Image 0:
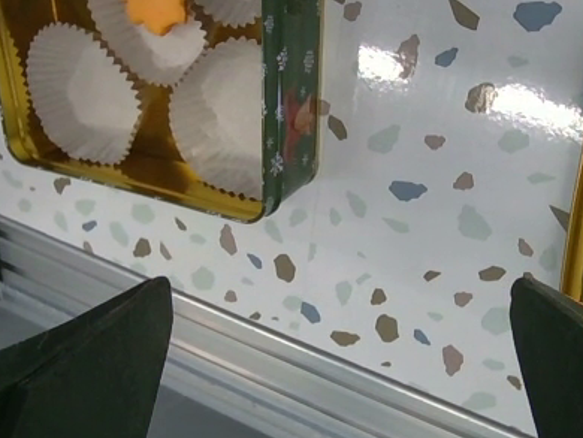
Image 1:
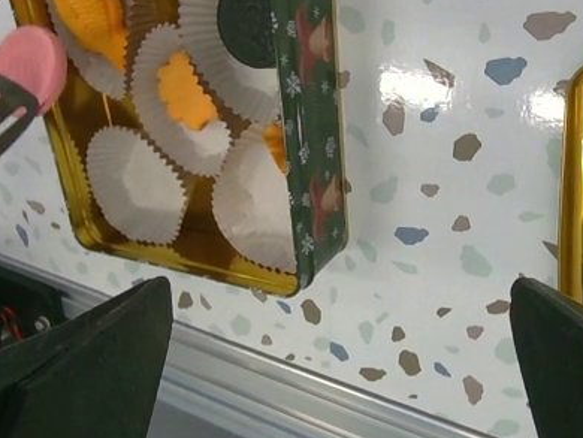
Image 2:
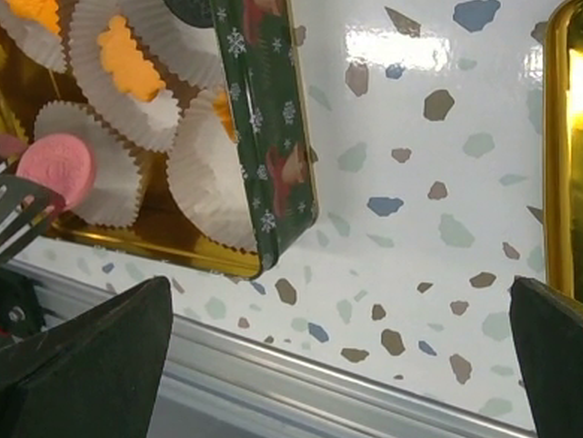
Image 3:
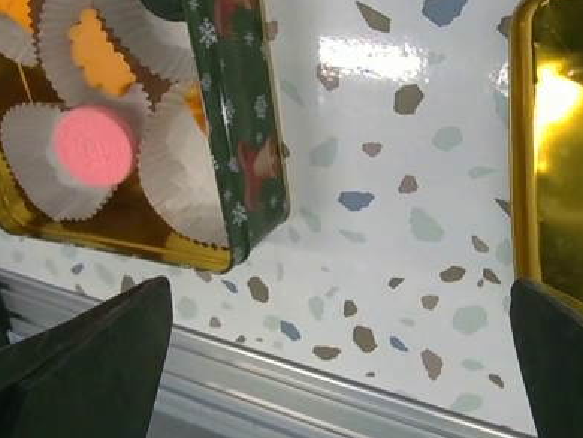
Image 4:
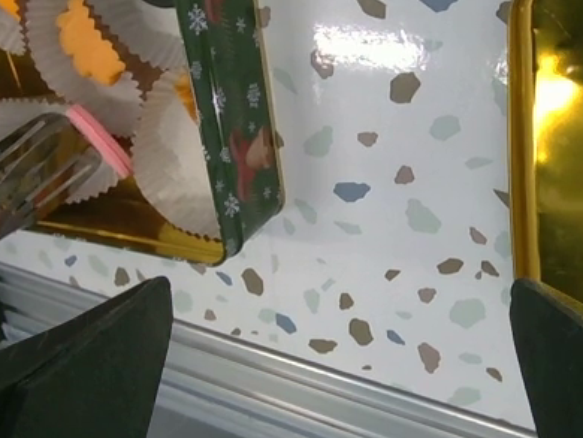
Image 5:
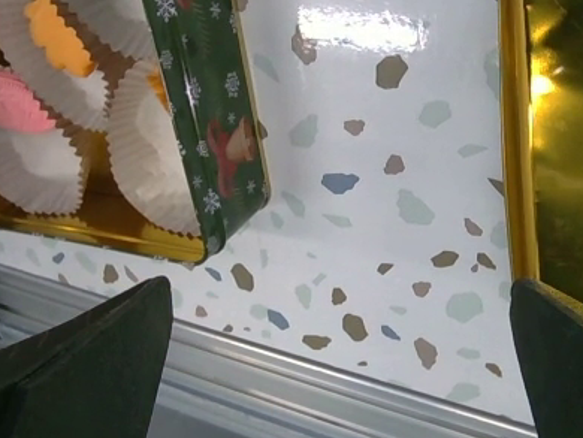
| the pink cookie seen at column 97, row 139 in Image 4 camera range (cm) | 31.1 |
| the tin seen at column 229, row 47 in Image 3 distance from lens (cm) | 25.2 |
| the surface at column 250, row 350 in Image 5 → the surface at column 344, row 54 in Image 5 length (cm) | 20.3 |
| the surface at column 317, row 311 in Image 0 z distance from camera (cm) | 35.8 |
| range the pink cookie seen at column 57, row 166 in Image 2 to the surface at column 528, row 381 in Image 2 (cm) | 28.0 |
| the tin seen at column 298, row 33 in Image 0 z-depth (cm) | 26.1 |
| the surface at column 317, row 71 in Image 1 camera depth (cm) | 28.2 |
